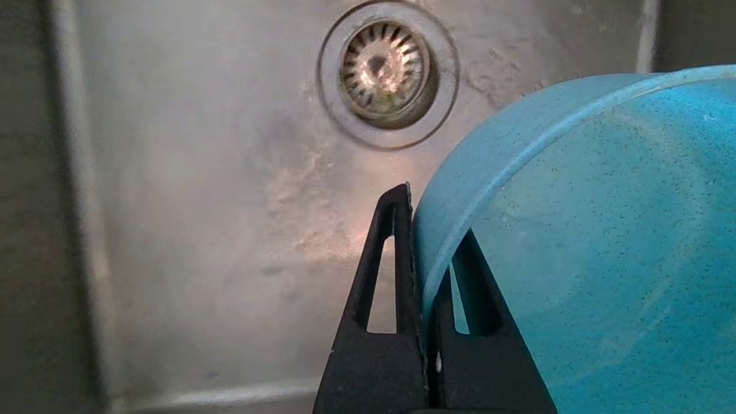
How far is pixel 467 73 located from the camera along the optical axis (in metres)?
0.346

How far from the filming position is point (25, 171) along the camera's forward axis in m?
0.253

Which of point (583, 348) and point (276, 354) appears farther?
point (276, 354)

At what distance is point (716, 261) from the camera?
0.148 metres

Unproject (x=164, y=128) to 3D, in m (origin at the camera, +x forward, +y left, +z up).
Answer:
(0.302, 0.139, 0.053)

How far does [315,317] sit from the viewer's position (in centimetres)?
34.9

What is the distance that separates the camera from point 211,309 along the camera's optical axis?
0.329 metres

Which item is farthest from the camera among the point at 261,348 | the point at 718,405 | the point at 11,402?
the point at 261,348

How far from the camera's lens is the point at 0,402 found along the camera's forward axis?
0.728 ft

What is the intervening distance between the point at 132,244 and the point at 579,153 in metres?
0.291

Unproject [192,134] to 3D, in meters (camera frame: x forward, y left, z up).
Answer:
(0.307, 0.122, 0.051)

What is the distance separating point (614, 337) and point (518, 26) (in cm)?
26.6

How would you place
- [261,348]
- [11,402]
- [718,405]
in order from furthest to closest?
[261,348], [11,402], [718,405]

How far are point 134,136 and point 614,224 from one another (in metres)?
0.290

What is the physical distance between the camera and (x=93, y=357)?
312 mm

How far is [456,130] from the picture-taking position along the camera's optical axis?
1.164 feet

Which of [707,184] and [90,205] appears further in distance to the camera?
[90,205]

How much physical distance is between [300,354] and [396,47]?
25.0 centimetres

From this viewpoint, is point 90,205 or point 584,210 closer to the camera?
point 584,210

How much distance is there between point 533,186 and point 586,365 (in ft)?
0.231

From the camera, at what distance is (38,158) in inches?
10.48

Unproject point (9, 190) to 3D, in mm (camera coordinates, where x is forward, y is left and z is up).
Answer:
(240, 196, 9)

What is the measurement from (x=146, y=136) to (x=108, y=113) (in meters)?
0.027
